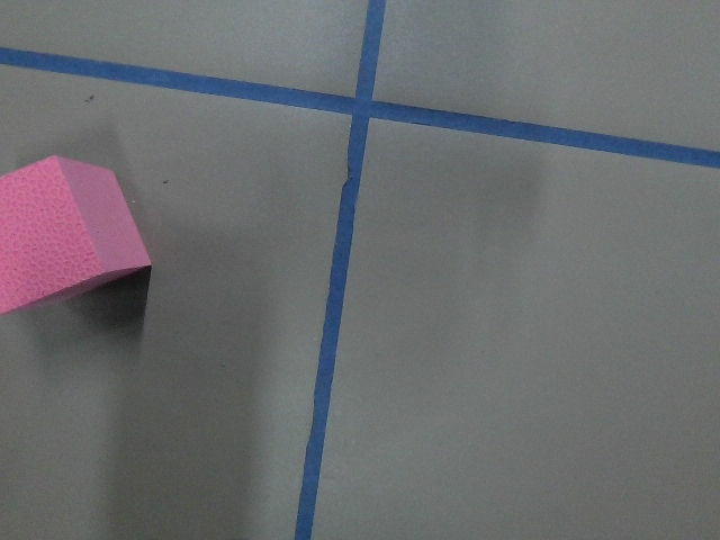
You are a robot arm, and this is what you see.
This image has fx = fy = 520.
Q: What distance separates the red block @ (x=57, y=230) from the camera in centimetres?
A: 24.8 centimeters
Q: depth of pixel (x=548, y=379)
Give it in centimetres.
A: 32.2 centimeters
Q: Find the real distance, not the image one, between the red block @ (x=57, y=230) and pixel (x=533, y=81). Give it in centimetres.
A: 27.3 centimeters
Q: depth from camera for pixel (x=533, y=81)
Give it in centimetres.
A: 31.2 centimeters
